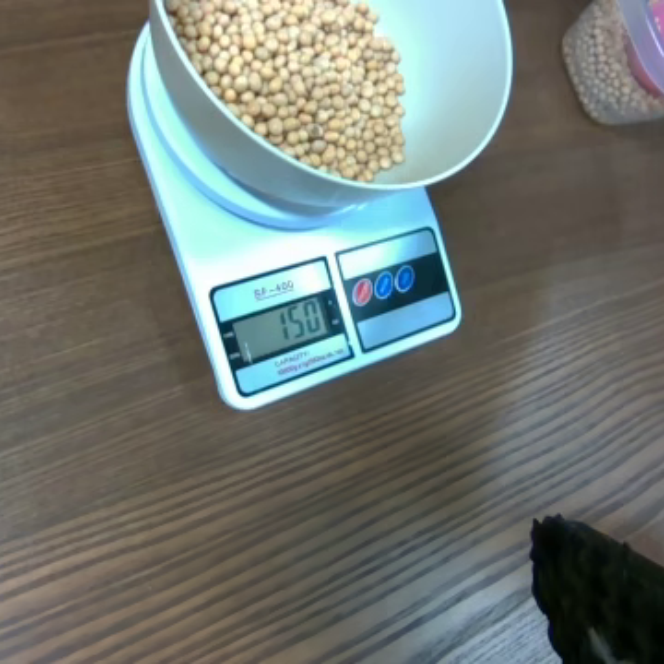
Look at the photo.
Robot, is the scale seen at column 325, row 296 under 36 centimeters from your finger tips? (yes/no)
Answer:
Yes.
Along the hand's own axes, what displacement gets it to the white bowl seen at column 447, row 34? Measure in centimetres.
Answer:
Right by 8.8 centimeters, up by 7.6 centimeters, forward by 26.4 centimeters.
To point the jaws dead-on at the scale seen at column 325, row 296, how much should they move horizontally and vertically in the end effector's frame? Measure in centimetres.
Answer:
Right by 2.8 centimeters, down by 4.7 centimeters.
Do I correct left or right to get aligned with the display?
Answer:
Right.
